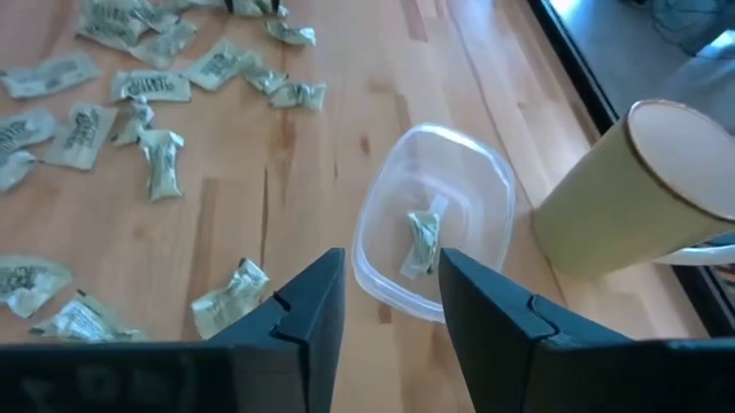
### Scanning the image right to left, which of the packet at pixel (223, 305) or the cup would the arm reach last?
the packet

### Would a robot be mistaken if it reported that the packet at pixel (223, 305) appears right of the cup in the camera image?
yes

### Which is nearer to bumping into the top border of the picture: the packet at pixel (223, 305) or the cup?
the cup

